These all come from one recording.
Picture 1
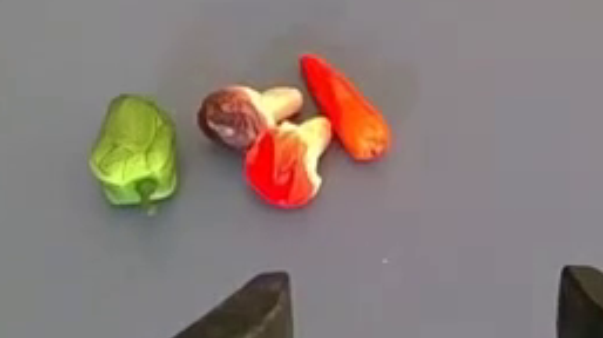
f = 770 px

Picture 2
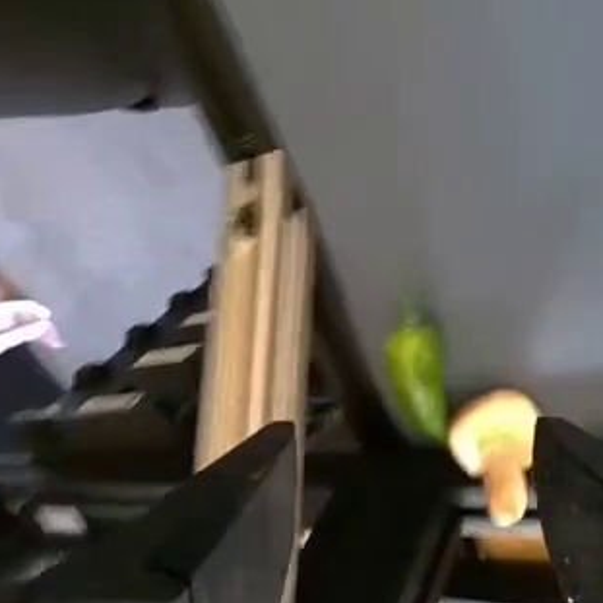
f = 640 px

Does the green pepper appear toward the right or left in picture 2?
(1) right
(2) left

1

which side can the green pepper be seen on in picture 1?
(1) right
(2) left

2

